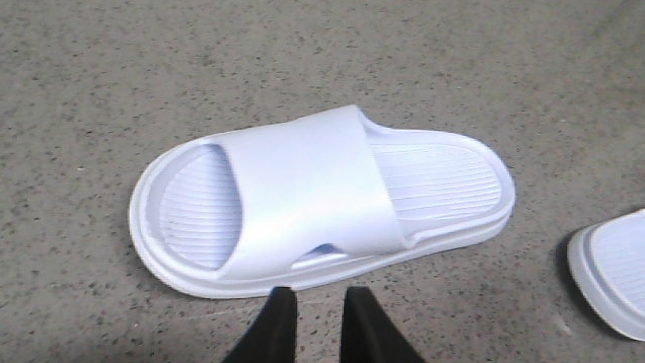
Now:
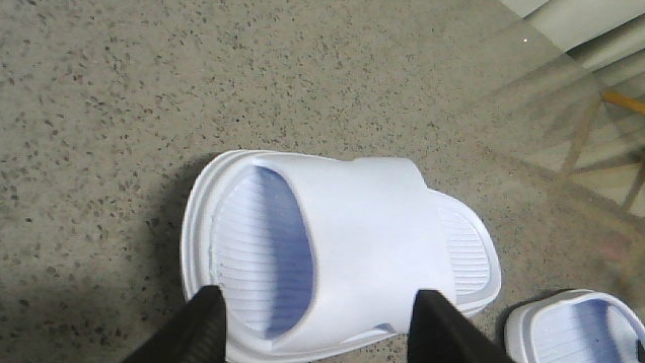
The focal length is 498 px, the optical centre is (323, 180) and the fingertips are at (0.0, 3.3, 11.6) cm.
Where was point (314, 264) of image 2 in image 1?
[244, 206]
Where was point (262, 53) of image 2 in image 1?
[233, 61]
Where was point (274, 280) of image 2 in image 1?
[232, 228]
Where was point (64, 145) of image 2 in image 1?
[61, 165]
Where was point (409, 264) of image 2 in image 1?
[338, 195]
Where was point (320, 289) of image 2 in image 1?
[245, 225]
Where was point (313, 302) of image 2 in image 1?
[241, 235]
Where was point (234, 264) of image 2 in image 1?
[191, 221]
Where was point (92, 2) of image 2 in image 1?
[80, 65]
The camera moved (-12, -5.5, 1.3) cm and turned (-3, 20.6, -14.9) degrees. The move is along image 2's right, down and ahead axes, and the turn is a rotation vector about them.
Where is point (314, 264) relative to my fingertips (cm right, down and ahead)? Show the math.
Match in image 1: (244, 206)
Lens distortion: small
Corrected for the turn = (244, 206) rotated by (3, -20.6, 14.9) degrees = (41, 132)
Parallax in x = 41 - 314 = -273 px
Pixels from centre = 41 - 323 = -282 px
Depth = (focal length * move right - pixels from centre * move ahead) / parallax = (498 * (-12) - (-282) * 1.3) / (-273) = (-5976 - (-366.6)) / (-273) = -5609.4 / (-273) = 20.5 cm
Right of the camera = (x - centre x) * depth / focal length = (314 - 323) * 20.5 / 498 = -0.4 cm
Down from the camera = (y - centre y) * depth / focal length = (264 - 180) * 20.5 / 498 = 3.5 cm
Offset = (right, down, depth) - fingertips = (-0.4, 3.5, 20.5) - (0.0, 3.3, 11.6) = (-0.4, 0.2, 8.9) cm
Between the fingers? no
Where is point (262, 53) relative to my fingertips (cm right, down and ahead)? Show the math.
Match in image 1: (233, 61)
Lens distortion: small
Corrected for the turn = (233, 61) rotated by (3, -20.6, 14.9) degrees = (70, -32)
Parallax in x = 70 - 262 = -192 px
Pixels from centre = 70 - 323 = -253 px
Depth = (focal length * move right - pixels from centre * move ahead) / parallax = (498 * (-12) - (-253) * 1.3) / (-192) = (-5976 - (-328.9)) / (-192) = -5647.1 / (-192) = 29.4 cm
Right of the camera = (x - centre x) * depth / focal length = (262 - 323) * 29.4 / 498 = -3.6 cm
Down from the camera = (y - centre y) * depth / focal length = (53 - 180) * 29.4 / 498 = -7.5 cm
Offset = (right, down, depth) - fingertips = (-3.6, -7.5, 29.4) - (0.0, 3.3, 11.6) = (-3.6, -10.8, 17.8) cm
Between the fingers? no
